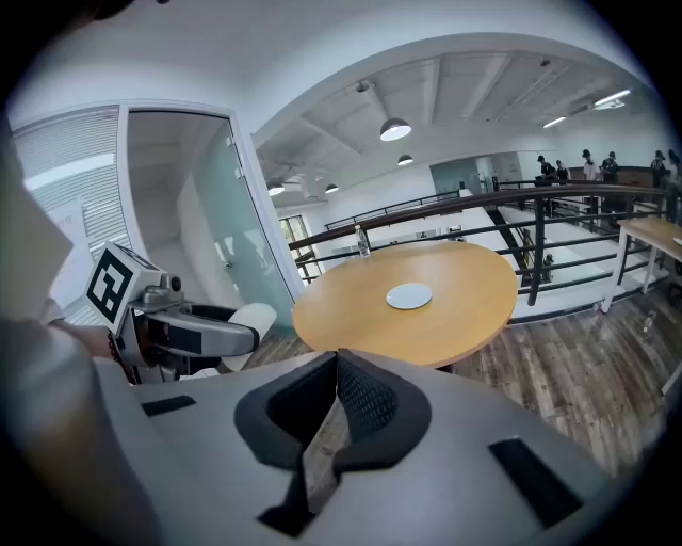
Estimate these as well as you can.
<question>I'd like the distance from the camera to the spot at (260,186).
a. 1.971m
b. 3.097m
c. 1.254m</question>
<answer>c. 1.254m</answer>
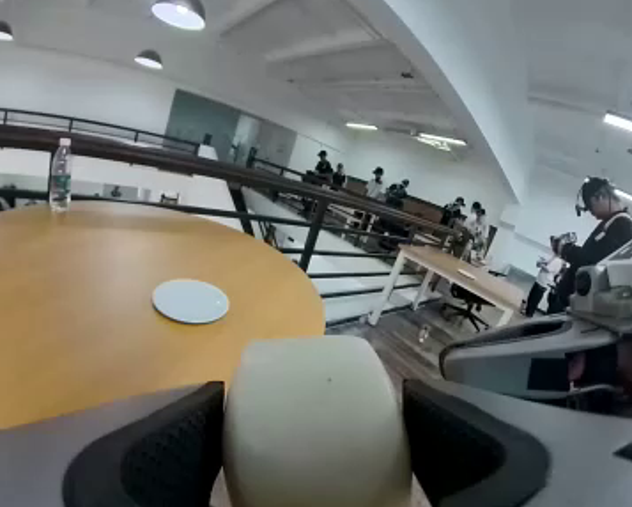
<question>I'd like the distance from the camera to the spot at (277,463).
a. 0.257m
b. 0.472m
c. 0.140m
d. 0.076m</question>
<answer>d. 0.076m</answer>
